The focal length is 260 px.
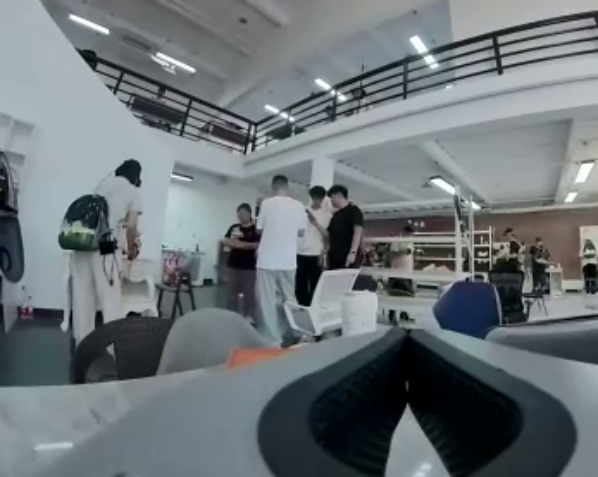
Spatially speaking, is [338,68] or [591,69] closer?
[591,69]

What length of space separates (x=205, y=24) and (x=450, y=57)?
5757mm

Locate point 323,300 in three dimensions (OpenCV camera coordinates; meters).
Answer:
(0.182, 0.513, 2.178)

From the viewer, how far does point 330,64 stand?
5997 millimetres

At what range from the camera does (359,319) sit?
0.59 metres

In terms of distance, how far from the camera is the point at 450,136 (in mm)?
2409

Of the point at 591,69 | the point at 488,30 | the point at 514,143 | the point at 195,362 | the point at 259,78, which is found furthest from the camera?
the point at 259,78

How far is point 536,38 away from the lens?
4.915 feet

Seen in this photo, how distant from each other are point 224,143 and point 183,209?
162.5cm

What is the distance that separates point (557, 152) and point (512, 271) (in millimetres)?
2029

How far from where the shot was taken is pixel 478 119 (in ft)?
6.46

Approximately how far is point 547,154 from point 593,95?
190.2 cm

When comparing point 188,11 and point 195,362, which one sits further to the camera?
point 188,11

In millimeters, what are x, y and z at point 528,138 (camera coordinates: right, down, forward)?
(2968, -1320, 2358)

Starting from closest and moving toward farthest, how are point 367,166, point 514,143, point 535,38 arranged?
point 535,38 < point 514,143 < point 367,166

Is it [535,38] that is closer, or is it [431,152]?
[535,38]

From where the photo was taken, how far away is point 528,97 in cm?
154.7

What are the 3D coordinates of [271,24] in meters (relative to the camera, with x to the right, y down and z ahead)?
(-1.039, -4.875, 5.173)

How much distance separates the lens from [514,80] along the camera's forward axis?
5.237 ft

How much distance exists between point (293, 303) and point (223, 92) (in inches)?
289.69

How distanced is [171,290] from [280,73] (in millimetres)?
5000

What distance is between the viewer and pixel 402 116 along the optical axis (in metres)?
2.65

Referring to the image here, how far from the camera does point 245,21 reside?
199.65 inches
